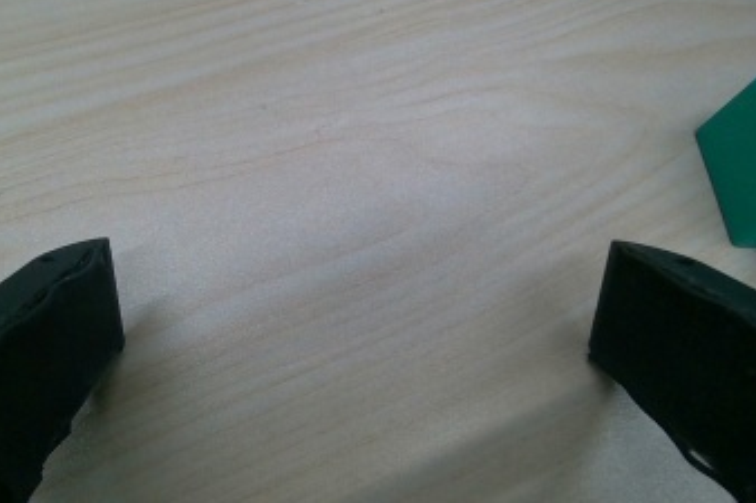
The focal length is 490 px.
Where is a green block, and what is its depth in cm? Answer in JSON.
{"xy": [743, 137], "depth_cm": 10.4}
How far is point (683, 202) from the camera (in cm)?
11.0
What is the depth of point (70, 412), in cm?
7.0
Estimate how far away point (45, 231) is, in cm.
10.8
